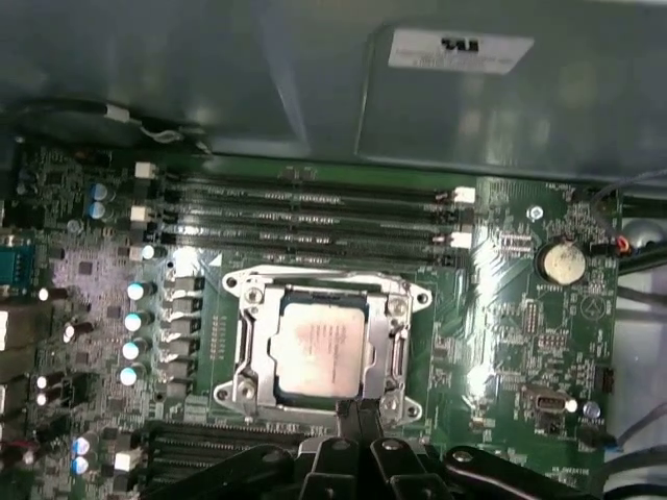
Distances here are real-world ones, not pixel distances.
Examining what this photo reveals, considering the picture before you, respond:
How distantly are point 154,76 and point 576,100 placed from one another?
5.09 inches

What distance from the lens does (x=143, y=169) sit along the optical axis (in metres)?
0.192

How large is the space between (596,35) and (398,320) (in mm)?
141

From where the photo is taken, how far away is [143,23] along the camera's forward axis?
0.326 ft

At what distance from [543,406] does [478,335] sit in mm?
43

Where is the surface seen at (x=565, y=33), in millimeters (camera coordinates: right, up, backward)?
(50, 47, -87)

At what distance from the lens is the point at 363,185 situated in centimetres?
20.6

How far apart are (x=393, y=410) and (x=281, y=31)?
0.561ft

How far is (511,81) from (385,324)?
122 mm

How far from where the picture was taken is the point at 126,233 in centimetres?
20.9

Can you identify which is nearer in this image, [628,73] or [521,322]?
[628,73]

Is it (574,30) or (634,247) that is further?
(634,247)

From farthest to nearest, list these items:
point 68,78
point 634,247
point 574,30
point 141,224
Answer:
point 634,247, point 141,224, point 68,78, point 574,30

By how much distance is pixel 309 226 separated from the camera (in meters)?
0.205

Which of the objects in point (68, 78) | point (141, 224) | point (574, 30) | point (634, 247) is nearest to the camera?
point (574, 30)

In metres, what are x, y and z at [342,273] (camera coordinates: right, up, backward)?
(0.005, -0.009, -0.205)

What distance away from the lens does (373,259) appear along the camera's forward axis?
0.674 ft

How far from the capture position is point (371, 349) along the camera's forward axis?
0.656ft

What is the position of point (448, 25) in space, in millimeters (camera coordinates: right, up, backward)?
(25, 49, -87)

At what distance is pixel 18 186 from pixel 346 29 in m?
0.196

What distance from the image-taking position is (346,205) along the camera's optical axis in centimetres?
20.6

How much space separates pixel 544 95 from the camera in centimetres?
11.6

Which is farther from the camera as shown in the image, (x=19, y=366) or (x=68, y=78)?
(x=19, y=366)
